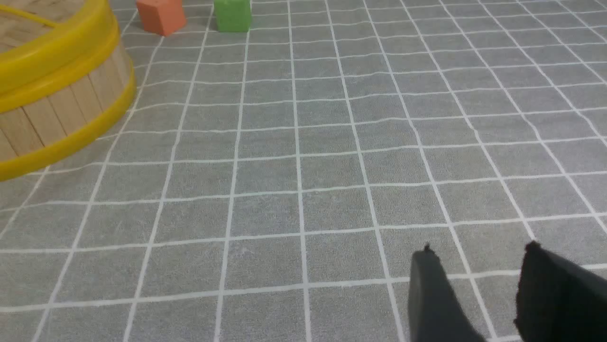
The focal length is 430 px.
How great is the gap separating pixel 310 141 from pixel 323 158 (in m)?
0.025

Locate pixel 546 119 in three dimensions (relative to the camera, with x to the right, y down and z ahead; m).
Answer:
(0.200, -0.051, 0.370)

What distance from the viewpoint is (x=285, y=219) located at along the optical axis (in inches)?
11.55

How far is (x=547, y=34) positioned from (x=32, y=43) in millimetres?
498

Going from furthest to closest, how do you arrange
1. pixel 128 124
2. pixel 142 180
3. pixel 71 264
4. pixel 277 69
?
pixel 277 69
pixel 128 124
pixel 142 180
pixel 71 264

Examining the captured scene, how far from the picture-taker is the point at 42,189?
0.322 metres

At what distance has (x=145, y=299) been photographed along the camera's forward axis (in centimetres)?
25.1

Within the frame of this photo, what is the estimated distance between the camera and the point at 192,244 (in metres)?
0.280

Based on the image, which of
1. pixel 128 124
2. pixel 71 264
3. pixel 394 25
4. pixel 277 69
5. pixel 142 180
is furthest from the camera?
pixel 394 25

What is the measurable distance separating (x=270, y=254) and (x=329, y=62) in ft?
0.824

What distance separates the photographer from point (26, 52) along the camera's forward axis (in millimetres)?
299

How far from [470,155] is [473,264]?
10.5cm

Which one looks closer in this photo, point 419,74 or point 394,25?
point 419,74

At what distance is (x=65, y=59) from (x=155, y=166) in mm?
101

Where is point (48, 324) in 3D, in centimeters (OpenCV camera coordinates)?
(-14.8, 8.2, 24.1)

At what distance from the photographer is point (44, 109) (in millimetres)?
320

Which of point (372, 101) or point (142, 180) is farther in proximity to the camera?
point (372, 101)

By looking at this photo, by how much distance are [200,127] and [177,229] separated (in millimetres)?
115

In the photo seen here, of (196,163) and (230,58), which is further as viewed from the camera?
(230,58)

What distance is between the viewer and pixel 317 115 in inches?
15.03

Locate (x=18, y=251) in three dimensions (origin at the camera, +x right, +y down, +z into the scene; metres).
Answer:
(-0.190, 0.047, 0.279)

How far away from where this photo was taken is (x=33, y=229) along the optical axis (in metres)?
0.293

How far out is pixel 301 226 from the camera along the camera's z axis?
289mm
